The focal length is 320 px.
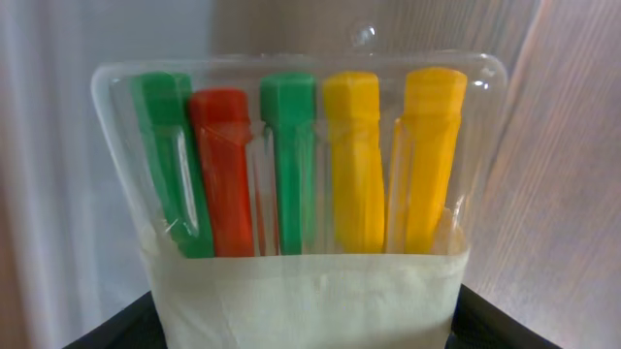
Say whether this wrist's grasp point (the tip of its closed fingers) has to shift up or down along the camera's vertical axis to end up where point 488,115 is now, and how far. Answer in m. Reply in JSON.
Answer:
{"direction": "up", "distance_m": 0.065}

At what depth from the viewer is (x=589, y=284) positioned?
184 mm

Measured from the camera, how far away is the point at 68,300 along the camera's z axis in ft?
0.80

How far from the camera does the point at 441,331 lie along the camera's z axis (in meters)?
0.07

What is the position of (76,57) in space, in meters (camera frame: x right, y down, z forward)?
(-0.140, -0.070, 0.186)

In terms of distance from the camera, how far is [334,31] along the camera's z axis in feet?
0.53

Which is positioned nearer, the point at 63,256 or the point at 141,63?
the point at 141,63

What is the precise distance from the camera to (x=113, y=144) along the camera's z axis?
0.20 m

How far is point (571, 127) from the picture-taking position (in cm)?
16.0

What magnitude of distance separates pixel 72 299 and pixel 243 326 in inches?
10.15

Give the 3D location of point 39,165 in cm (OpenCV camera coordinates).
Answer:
(-18.5, -0.7, 21.2)

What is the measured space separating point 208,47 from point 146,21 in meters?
0.04

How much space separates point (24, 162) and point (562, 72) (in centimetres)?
32.8

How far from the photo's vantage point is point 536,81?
15.7cm

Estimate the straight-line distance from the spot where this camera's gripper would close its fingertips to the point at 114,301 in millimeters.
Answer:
216

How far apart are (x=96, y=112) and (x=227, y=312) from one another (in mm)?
187

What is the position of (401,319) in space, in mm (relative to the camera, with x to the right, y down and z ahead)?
(19, 30, 66)

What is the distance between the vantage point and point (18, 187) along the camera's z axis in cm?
21.9

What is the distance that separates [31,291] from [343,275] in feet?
0.99

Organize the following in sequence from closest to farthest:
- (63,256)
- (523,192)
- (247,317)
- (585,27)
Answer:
(247,317)
(585,27)
(523,192)
(63,256)

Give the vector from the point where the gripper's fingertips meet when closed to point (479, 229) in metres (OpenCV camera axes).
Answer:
(0.099, -0.002, 0.088)

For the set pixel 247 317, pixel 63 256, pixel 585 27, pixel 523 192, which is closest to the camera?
pixel 247 317

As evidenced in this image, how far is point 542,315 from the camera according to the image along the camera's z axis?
0.636 ft

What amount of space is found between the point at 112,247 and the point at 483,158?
250 mm

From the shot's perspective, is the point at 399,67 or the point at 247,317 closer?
the point at 247,317

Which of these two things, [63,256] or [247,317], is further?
[63,256]

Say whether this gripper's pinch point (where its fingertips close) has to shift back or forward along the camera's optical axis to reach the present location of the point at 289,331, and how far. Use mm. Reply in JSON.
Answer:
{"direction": "back", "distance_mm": 30}
